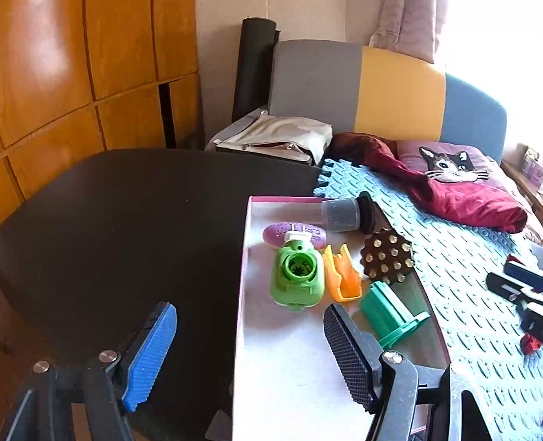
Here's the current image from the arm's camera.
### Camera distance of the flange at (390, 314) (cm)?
about 19.2 cm

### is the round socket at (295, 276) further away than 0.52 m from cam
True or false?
false

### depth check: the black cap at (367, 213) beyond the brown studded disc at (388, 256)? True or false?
true

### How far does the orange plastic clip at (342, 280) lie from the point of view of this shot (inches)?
about 9.5 in

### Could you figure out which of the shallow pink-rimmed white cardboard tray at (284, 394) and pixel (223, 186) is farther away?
pixel (223, 186)

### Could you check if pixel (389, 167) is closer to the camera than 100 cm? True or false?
true

